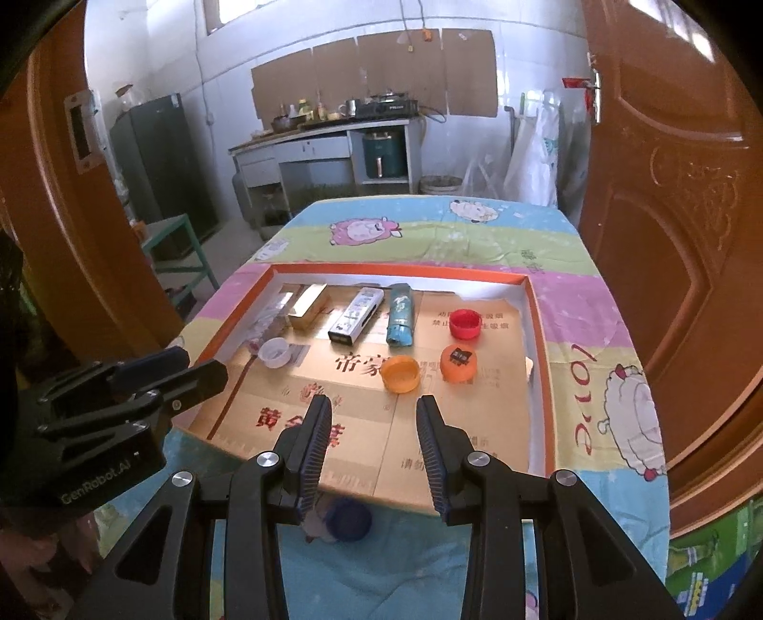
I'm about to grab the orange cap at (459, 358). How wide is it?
approx. 1.2 inches
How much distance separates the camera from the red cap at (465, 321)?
approx. 10.5 inches
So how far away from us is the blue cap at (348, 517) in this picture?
approx. 6.2 inches
